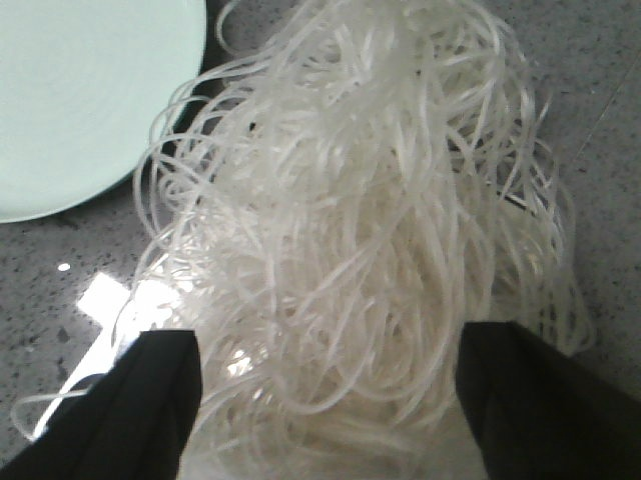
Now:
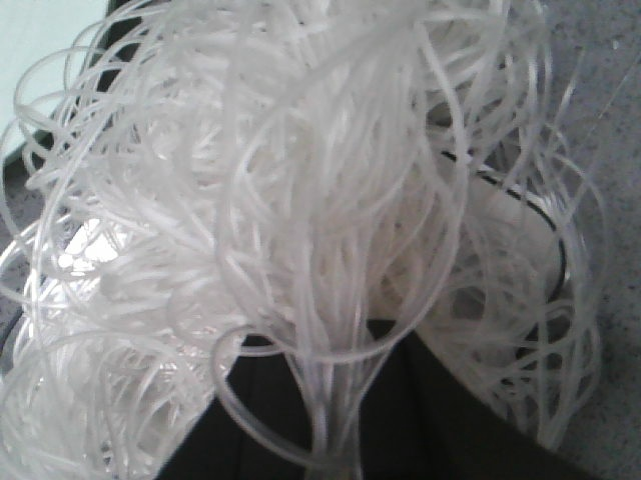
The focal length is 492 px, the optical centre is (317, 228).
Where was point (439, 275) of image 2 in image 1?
[454, 256]
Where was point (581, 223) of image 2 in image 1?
[570, 230]
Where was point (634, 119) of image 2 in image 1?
[611, 147]
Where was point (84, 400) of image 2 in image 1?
hidden
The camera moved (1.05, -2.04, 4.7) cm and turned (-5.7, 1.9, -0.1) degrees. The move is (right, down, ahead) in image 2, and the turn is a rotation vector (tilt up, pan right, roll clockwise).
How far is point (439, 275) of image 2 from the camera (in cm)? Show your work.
Same point in image 1: (454, 256)
Lens distortion: small
With the camera's turn undone = (454, 256) rotated by (5.7, -1.9, 0.1) degrees = (436, 207)
Shift in y = 207 − 275 = -68 px
Pixels from centre = 207 − 228 = -21 px
Depth = (focal length × move down − pixels from centre × move ahead) / shift = (492 × (-2.04) − (-21) × 4.7) / (-68) = (-1003.68 − (-98.7)) / (-68) = -904.98 / (-68) = 13.3 cm
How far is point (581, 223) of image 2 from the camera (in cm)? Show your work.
Same point in image 1: (570, 230)
Lens distortion: small
With the camera's turn undone = (570, 230) rotated by (5.7, -1.9, 0.1) degrees = (551, 182)
Shift in y = 182 − 223 = -41 px
Pixels from centre = 182 − 228 = -46 px
Depth = (focal length × move down − pixels from centre × move ahead) / shift = (492 × (-2.04) − (-46) × 4.7) / (-41) = (-1003.68 − (-216.2)) / (-41) = -787.48 / (-41) = 19.2 cm
